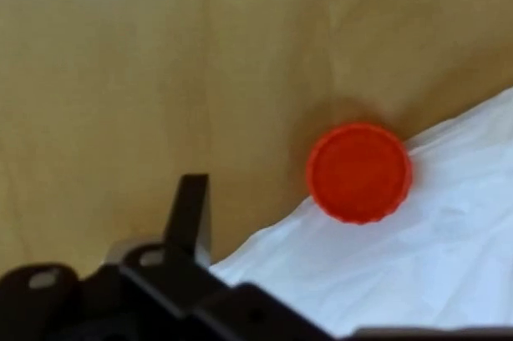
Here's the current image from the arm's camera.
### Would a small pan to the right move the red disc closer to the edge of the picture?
No.

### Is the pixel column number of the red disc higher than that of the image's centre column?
Yes.

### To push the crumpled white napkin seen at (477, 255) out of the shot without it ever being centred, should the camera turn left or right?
Left.

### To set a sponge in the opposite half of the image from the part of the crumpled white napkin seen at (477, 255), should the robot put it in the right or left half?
Left.

